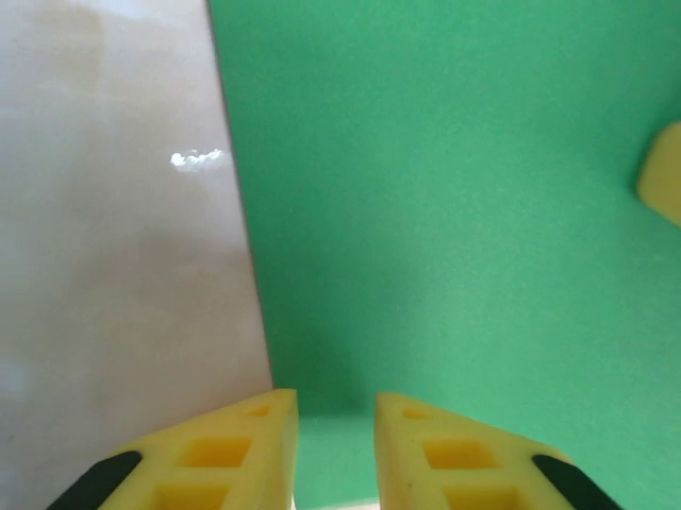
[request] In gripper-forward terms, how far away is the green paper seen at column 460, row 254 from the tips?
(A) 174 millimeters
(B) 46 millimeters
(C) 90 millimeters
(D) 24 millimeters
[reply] D
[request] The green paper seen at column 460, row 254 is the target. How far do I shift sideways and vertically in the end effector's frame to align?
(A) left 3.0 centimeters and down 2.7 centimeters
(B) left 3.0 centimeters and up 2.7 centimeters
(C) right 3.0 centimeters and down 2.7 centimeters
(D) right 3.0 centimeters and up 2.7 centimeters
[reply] D
